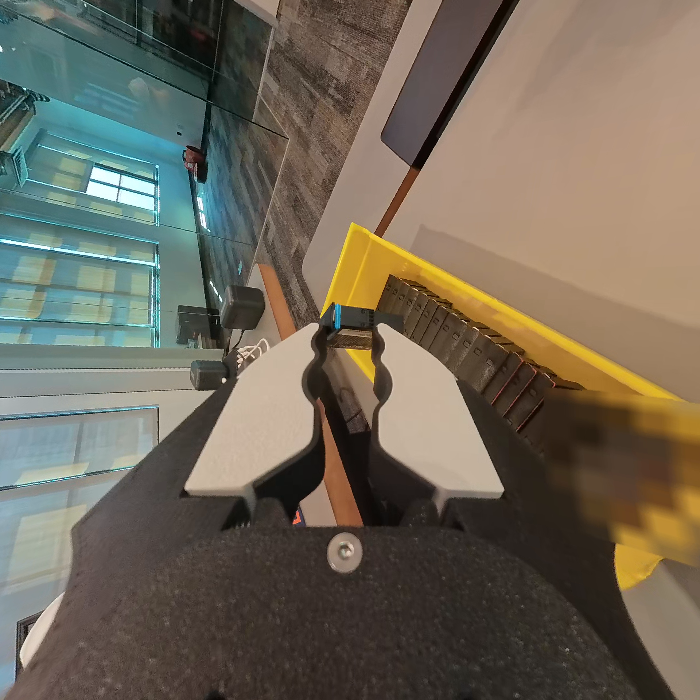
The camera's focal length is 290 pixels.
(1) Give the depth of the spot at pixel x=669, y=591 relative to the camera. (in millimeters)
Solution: 177
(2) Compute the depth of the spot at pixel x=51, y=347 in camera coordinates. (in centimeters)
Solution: 316.6
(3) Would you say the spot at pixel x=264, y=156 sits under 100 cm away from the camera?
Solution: no
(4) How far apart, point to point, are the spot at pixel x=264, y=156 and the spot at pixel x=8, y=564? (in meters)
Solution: 4.149
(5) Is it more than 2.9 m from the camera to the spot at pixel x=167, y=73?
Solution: yes
